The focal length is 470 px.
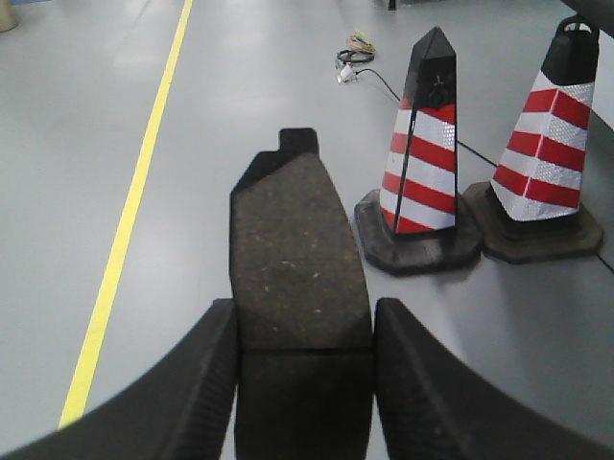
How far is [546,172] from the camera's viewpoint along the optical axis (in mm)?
1336

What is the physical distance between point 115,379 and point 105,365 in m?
0.06

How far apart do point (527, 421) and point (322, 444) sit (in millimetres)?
58

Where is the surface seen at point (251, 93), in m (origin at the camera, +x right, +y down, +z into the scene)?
(-0.269, -0.612, 2.367)

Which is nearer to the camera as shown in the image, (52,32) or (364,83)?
(364,83)

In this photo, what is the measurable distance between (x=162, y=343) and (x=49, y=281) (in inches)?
19.69

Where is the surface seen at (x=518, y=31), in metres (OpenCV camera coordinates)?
(1.178, -1.026, 2.643)

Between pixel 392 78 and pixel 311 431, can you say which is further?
pixel 392 78

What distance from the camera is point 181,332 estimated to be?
1344 mm

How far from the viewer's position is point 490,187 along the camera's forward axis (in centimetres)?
157.8

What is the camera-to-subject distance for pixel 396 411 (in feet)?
0.33

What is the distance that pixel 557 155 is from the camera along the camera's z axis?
51.52 inches

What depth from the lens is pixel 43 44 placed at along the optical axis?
10.292 feet

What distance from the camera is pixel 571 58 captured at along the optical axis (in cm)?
115.9

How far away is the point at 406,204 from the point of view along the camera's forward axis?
4.446ft

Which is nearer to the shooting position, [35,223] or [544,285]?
[544,285]

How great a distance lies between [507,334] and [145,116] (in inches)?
72.51

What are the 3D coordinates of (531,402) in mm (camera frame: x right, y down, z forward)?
(530, 440, 1120)

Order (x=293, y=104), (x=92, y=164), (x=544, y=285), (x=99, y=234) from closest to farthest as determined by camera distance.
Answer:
(x=544, y=285) < (x=99, y=234) < (x=92, y=164) < (x=293, y=104)

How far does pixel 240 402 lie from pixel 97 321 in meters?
1.44

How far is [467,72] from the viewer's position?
7.698 feet

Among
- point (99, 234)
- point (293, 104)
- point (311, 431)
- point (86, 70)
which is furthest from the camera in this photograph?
point (86, 70)

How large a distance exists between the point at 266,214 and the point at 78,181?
6.645ft
